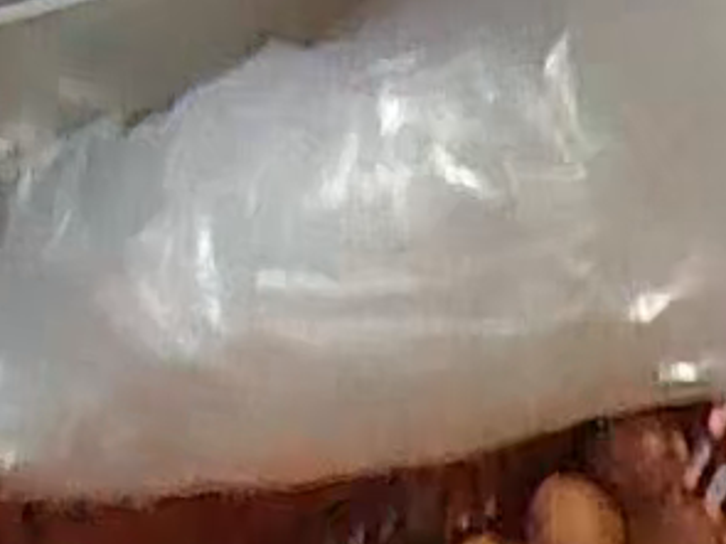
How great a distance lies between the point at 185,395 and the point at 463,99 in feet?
0.329

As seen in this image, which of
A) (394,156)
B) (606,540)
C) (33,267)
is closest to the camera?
(394,156)

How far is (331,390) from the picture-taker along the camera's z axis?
367 mm

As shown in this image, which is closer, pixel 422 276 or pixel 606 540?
pixel 422 276

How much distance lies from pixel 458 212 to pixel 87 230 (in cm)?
10.2

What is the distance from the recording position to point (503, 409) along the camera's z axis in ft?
1.270

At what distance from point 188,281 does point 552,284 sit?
0.090 metres

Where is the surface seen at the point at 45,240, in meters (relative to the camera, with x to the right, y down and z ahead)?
(-0.085, -0.009, 0.385)

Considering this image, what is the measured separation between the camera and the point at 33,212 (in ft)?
1.265

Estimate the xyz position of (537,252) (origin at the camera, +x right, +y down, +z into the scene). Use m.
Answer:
(0.043, -0.005, 0.356)

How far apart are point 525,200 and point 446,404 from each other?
0.204 feet

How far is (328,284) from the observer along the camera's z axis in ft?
1.138

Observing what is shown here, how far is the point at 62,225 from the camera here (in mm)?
384

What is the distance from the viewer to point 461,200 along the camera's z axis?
34.7 cm

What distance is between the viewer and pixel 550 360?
1.230ft

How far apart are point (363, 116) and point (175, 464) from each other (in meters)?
0.104

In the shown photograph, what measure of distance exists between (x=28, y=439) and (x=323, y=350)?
0.078 meters

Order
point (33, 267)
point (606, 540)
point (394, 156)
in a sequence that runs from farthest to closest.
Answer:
point (606, 540) → point (33, 267) → point (394, 156)

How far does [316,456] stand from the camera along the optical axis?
0.389 meters

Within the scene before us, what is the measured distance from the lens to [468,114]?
1.141 ft

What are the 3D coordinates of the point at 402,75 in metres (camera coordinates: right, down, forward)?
(0.010, -0.048, 0.353)

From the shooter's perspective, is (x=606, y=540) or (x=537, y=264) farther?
(x=606, y=540)
